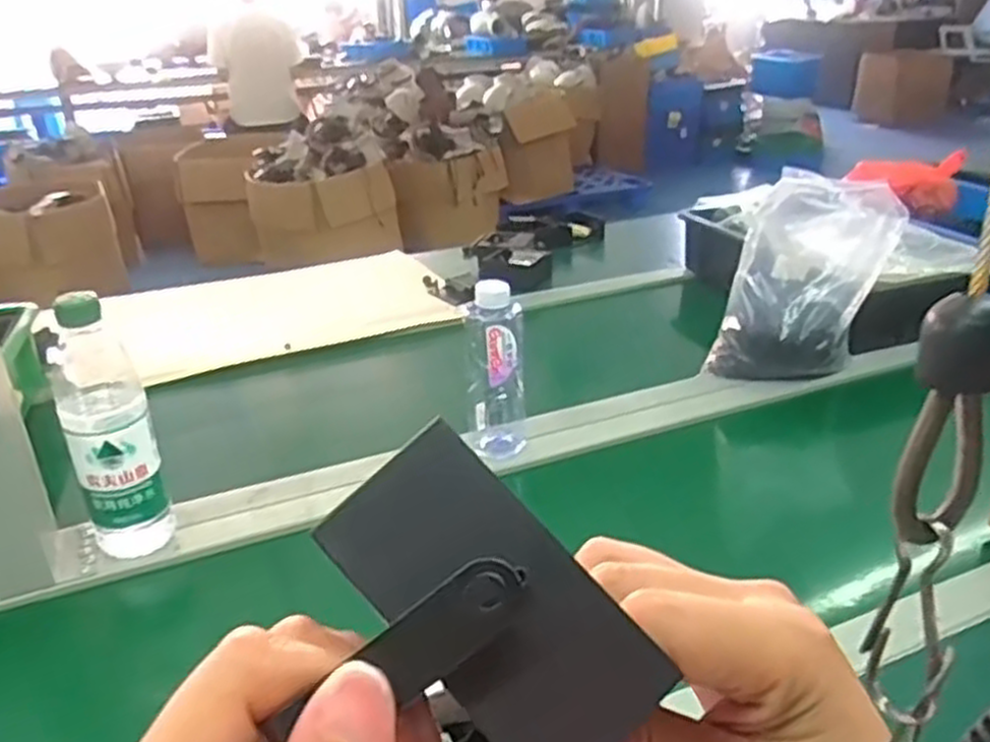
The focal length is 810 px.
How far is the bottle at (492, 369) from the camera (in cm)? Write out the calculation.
Opposite edges: (492, 278), (498, 459)
True span ≈ 17.7 cm
Span in pixels = √((498 - 492)² + (459 - 278)²) = 181 px
Depth = focal length × true span / span in pixels = 810 × 17.7 / 181 = 79.2 cm
